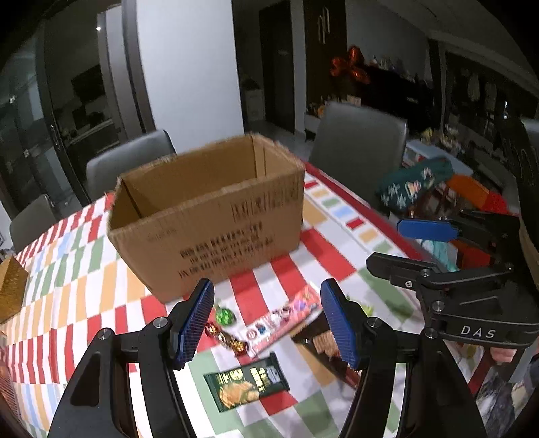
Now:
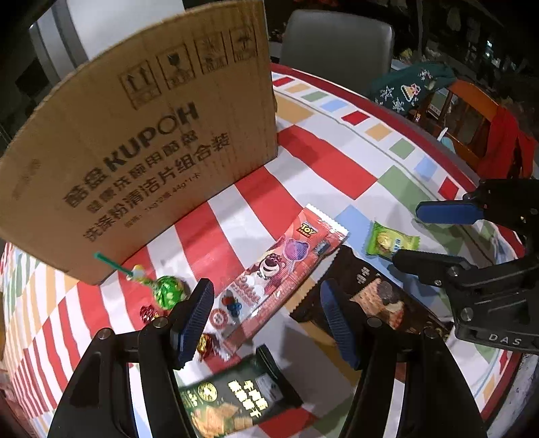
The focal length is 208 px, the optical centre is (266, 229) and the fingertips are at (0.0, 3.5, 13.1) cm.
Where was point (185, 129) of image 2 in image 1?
[254, 233]
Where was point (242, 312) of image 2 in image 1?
[266, 333]
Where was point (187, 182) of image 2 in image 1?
[246, 258]
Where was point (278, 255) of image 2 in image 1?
[289, 307]
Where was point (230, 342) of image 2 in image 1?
[256, 348]
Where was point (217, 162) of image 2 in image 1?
[264, 250]
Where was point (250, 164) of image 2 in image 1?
[281, 252]
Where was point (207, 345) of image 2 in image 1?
[243, 347]
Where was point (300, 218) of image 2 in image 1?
[305, 289]
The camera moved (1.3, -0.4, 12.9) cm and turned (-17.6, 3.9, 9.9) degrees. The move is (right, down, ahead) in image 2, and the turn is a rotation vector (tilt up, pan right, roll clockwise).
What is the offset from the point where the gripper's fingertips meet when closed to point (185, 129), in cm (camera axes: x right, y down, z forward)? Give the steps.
Same point in image 1: (254, 233)
Lens distortion: too large to triangulate
Depth by eye ≈ 11.1 cm
Right of the camera ≈ -5.0 cm
Down from the camera ≈ -6.2 cm
From the fingertips = (right, down, depth) - fingertips = (-5.0, -6.2, 11.1) - (0.0, 3.5, 13.1) = (-5.0, -9.7, -2.0) cm
Would closing now pinch that exact spot? no
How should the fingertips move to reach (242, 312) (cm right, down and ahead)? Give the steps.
Same point in image 1: (266, 333)
Lens distortion: too large to triangulate
Depth by eye ≈ 12.6 cm
Right of the camera ≈ -1.6 cm
Down from the camera ≈ 5.4 cm
From the fingertips = (right, down, depth) - fingertips = (-1.6, 5.4, 12.6) - (0.0, 3.5, 13.1) = (-1.6, 1.9, -0.5) cm
Would closing now pinch that exact spot? maybe
